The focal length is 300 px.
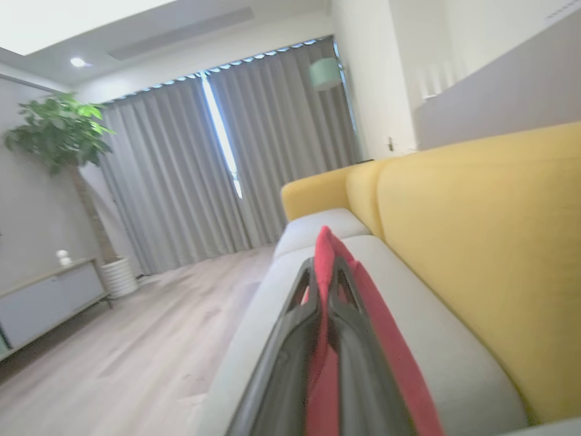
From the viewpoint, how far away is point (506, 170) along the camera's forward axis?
441 mm

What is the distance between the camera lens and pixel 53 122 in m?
2.719

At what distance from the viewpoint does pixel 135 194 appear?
369.8 centimetres

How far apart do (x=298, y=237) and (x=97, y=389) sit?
1235 millimetres

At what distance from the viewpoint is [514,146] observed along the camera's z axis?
0.474 meters

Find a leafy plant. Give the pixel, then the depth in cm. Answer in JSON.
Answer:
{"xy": [60, 134], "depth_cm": 281.1}

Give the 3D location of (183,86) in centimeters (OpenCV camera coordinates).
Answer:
(-116.4, -143.4, 349.3)

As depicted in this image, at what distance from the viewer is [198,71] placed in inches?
134.51

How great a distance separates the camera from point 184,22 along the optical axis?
2.986 m

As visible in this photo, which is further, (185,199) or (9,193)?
(185,199)

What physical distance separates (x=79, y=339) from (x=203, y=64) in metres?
2.846

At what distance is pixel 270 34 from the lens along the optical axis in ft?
10.794

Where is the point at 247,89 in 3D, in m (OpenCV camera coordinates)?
(-0.463, -1.402, 3.436)

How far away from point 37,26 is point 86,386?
2664 mm

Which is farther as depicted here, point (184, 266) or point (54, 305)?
point (184, 266)

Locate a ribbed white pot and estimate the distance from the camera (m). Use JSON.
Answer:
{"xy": [118, 275], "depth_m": 2.995}

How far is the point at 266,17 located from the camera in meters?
3.181

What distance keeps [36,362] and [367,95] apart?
3000 millimetres

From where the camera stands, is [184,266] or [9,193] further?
[184,266]
